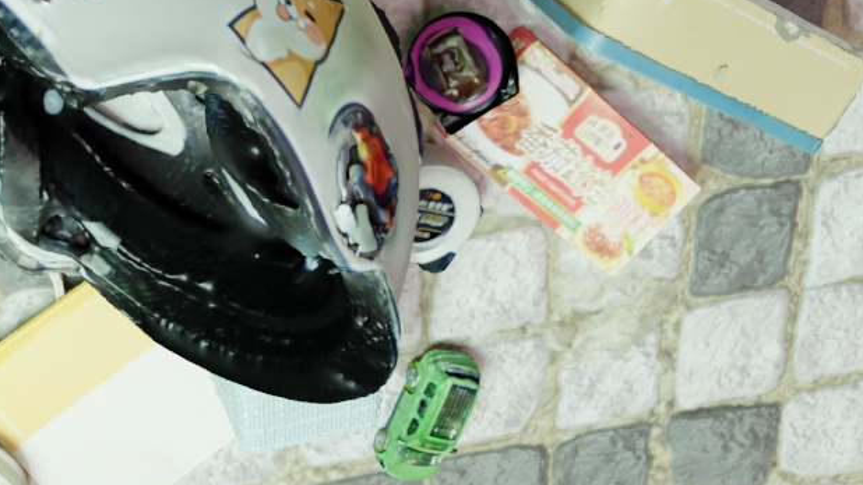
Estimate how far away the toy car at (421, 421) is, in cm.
78.1
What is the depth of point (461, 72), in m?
0.653
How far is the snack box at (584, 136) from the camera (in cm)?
72.9
